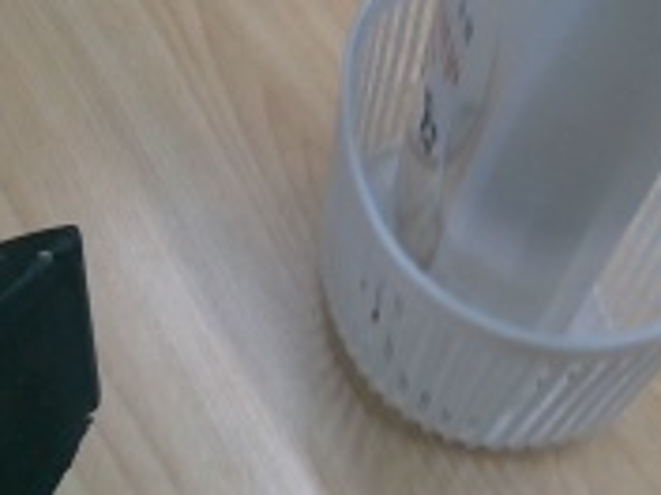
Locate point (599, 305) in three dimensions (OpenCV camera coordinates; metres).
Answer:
(0.090, 0.019, 0.266)

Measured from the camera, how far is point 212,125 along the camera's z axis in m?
0.32

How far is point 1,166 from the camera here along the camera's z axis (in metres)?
0.30

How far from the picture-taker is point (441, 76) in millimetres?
187

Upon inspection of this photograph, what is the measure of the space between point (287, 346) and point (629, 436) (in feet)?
0.37

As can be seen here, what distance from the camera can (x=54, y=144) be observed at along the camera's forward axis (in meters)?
0.31

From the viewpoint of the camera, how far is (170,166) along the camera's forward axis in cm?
30.5

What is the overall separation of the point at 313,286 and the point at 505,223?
0.11 metres

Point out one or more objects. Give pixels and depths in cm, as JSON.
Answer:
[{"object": "basket", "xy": [505, 358], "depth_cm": 19.9}, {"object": "bottle", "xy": [625, 1], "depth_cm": 12.6}]

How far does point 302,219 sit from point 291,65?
0.08m

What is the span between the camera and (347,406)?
25.7 cm

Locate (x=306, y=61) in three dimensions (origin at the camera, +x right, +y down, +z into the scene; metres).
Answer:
(-0.010, -0.078, 0.341)

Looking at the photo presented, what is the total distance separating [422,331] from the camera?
208mm

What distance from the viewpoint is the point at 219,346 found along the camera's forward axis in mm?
266

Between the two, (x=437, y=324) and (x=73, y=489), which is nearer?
(x=437, y=324)

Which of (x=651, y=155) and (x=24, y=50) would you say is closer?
(x=651, y=155)

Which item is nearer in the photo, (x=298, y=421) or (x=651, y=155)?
(x=651, y=155)

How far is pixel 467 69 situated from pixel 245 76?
177mm
